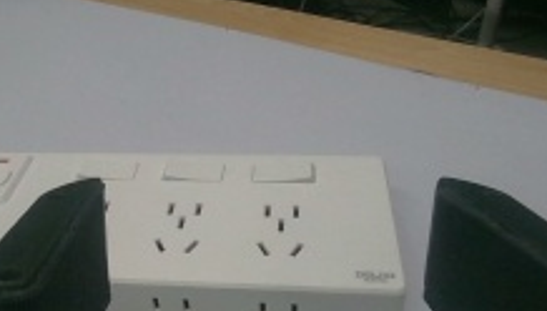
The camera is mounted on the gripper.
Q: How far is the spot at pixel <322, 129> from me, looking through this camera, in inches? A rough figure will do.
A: 13
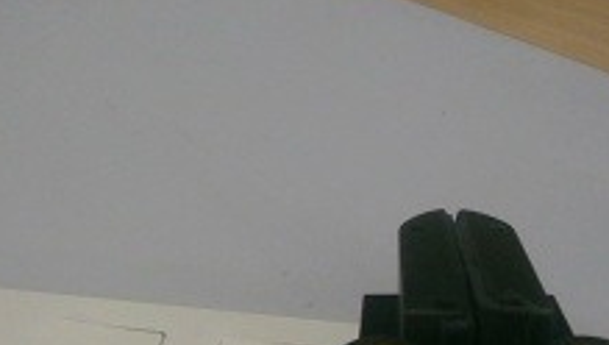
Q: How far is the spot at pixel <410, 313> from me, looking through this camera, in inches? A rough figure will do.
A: 3
